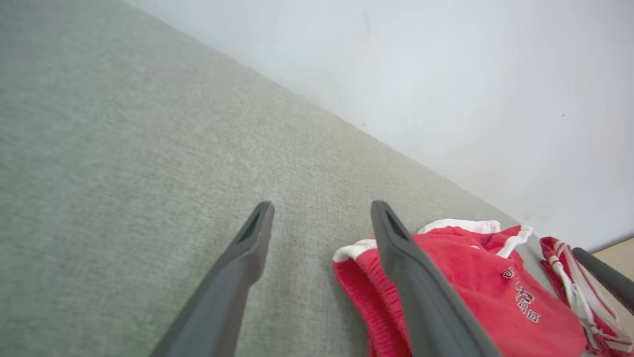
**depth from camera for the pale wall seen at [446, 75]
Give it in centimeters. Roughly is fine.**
52

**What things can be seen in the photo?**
Gripper fingers, red and white fabric, a grey surface, a white wall

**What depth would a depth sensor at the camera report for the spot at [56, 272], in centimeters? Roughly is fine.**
9

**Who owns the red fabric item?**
Can't tell from the photo

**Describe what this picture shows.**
Two dark gripper fingers are in front of red fabric with white trim, which lies on a grey surface beside a plain white wall.

